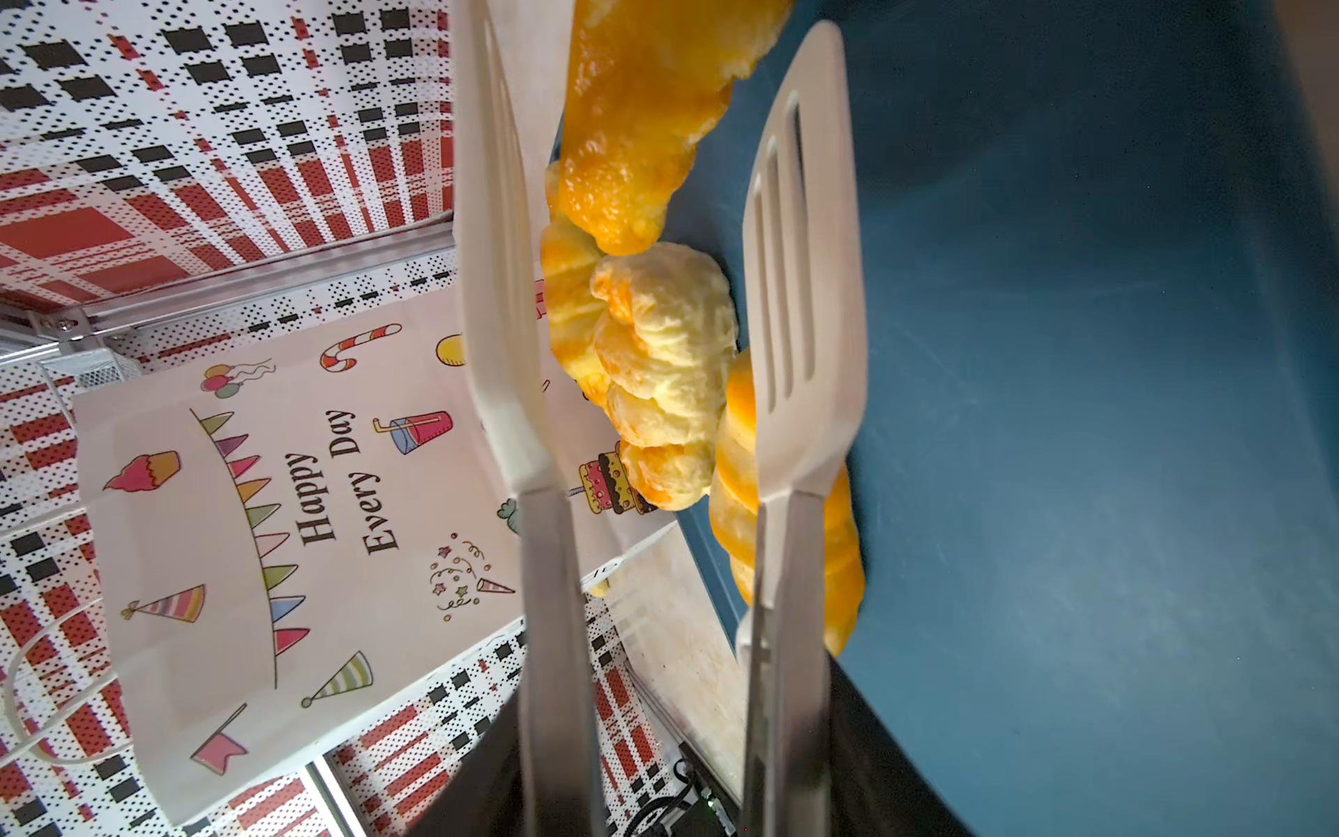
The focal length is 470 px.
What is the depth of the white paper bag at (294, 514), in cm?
24.7
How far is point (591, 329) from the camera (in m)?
0.224
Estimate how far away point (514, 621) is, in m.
0.260
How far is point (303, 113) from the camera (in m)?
0.424
